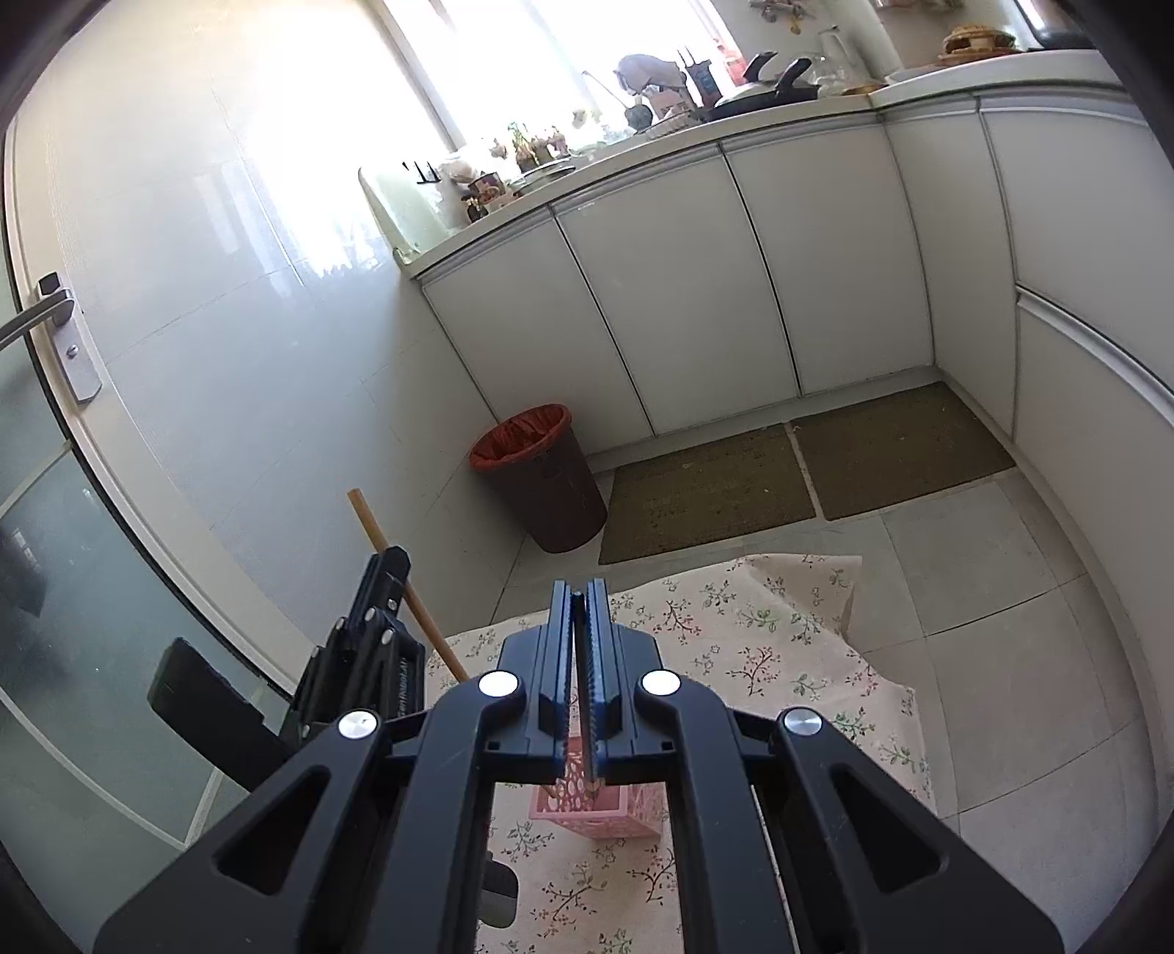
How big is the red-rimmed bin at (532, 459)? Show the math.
Actual size ≈ 36.6 cm
Edge pixels: (512, 417), (562, 551)
Apparent size = √((562 - 512)² + (551 - 417)²) = 143 px
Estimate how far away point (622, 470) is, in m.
1.291
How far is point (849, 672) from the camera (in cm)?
34.2
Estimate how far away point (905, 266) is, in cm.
75.7
